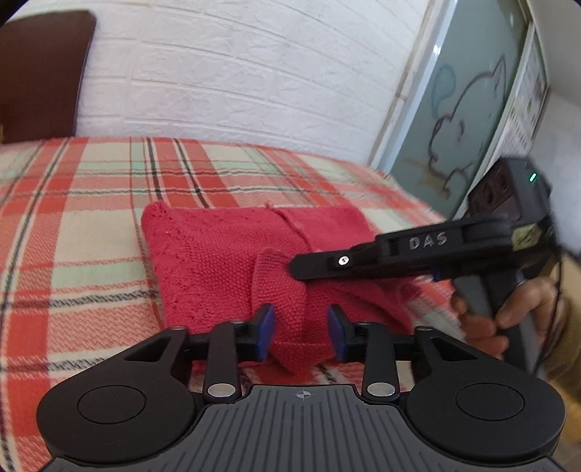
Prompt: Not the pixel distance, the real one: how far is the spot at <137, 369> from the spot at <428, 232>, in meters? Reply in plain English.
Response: Between the spot at <137, 369> and the spot at <428, 232>, the distance is 0.147m.

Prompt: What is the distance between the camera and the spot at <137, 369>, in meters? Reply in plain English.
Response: The spot at <137, 369> is at a depth of 0.061m.

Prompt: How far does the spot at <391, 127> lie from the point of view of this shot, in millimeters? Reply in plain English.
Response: The spot at <391, 127> sits 771mm from the camera.

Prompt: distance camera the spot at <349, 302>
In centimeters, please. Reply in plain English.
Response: Relative to the camera, the spot at <349, 302> sits at a depth of 18.6cm.

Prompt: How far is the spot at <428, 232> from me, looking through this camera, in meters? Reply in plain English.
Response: In camera coordinates, the spot at <428, 232> has a depth of 0.139m.

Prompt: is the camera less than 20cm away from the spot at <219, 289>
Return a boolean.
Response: true

